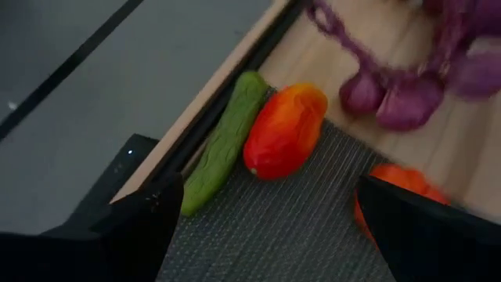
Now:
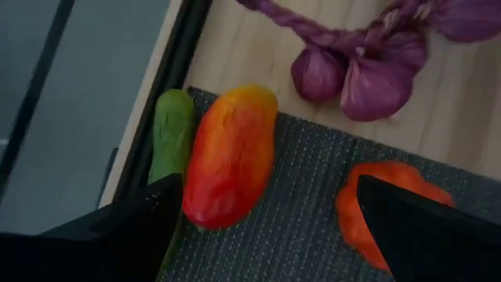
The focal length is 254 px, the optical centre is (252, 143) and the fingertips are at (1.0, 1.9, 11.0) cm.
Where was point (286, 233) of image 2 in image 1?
[307, 210]
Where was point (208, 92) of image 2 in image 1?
[272, 87]
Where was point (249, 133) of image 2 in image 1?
[309, 113]
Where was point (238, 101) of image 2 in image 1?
[305, 90]
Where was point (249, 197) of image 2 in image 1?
[297, 158]
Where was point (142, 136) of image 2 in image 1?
[215, 100]
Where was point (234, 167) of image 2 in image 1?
[296, 130]
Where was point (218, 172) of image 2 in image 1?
[283, 130]
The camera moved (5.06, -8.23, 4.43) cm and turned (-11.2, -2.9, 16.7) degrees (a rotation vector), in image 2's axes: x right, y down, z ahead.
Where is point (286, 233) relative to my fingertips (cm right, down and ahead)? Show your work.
In image 1: (307, 210)
Lens distortion: small
Without the rotation = (307, 210) rotated by (11.2, 2.9, -16.7) degrees = (329, 140)
Disparity in y = 140 − 233 = -93 px
Pixels from centre = 140 − 143 = -3 px
Depth = (focal length × move down − pixels from centre × move ahead) ÷ disparity = (254 × (-8.23) − (-3) × 4.43) ÷ (-93) = (-2090.42 − (-13.29)) ÷ (-93) = -2077.13 ÷ (-93) = 22.3 cm
Right of the camera = (x − centre x) × depth ÷ focal length = (286 − 252) × 22.3 ÷ 254 = 3.0 cm
Down from the camera = (y − centre y) × depth ÷ focal length = (233 − 143) × 22.3 ÷ 254 = 7.9 cm
From the fingertips = (right, down, depth) − fingertips = (3.0, 7.9, 22.3) − (1.0, 1.9, 11.0) = (2.0, 6.0, 11.3) cm
Would closing now pinch that exact spot? no
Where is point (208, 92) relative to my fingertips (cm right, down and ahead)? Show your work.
In image 1: (272, 87)
Lens distortion: small
Without the rotation = (272, 87) rotated by (11.2, 2.9, -16.7) degrees = (261, 27)
Disparity in y = 27 − 92 = -65 px
Pixels from centre = 27 − 143 = -116 px
Depth = (focal length × move down − pixels from centre × move ahead) ÷ disparity = (254 × (-8.23) − (-116) × 4.43) ÷ (-65) = (-2090.42 − (-513.88)) ÷ (-65) = -1576.54 ÷ (-65) = 24.3 cm
Right of the camera = (x − centre x) × depth ÷ focal length = (208 − 252) × 24.3 ÷ 254 = -4.2 cm
Down from the camera = (y − centre y) × depth ÷ focal length = (92 − 143) × 24.3 ÷ 254 = -4.9 cm
From the fingertips = (right, down, depth) − fingertips = (-4.2, -4.9, 24.3) − (1.0, 1.9, 11.0) = (-5.2, -6.8, 13.3) cm
Would closing now pinch that exact spot? no
